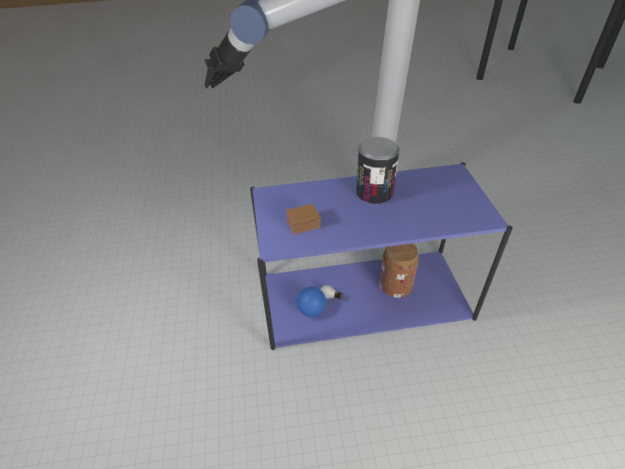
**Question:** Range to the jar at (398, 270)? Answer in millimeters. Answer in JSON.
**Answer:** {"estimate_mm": 968}

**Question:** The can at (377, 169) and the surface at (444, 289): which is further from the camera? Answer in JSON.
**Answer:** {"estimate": "surface at (444, 289)"}

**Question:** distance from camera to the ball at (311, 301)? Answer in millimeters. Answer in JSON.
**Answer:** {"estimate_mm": 958}

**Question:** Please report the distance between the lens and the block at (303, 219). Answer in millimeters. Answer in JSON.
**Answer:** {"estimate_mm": 795}

